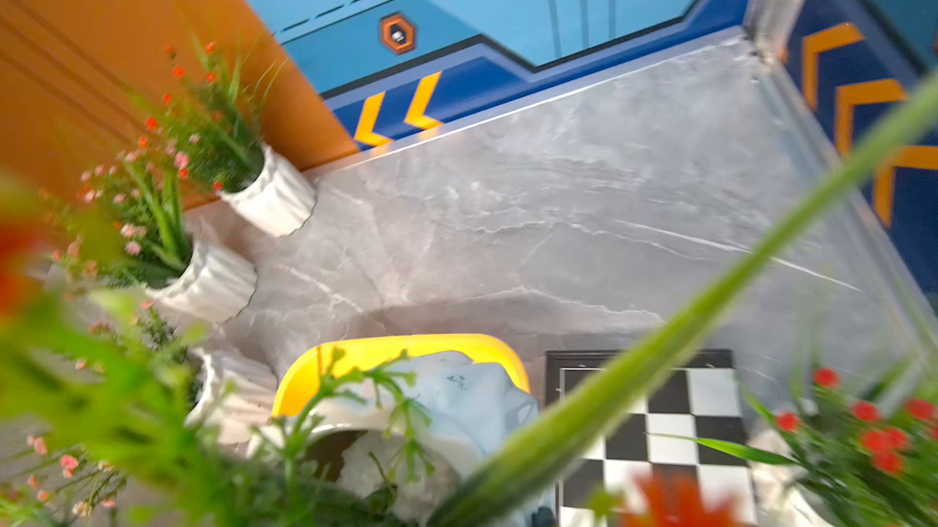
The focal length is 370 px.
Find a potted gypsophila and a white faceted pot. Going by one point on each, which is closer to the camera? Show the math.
Potted gypsophila: pixel (203, 123), depth ≈ 40.7 cm
White faceted pot: pixel (274, 202), depth ≈ 49.4 cm
Compare the depths: 40.7 < 49.4
Answer: potted gypsophila
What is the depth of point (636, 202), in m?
0.43
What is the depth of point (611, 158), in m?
0.46
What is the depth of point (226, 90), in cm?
41.6
